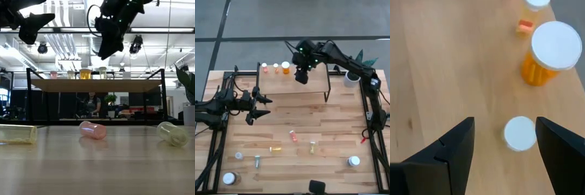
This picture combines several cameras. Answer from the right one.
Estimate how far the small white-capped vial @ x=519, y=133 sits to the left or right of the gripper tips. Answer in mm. Right: 16 mm.
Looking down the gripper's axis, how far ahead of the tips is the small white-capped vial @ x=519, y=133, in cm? Roughly 5.6 cm.
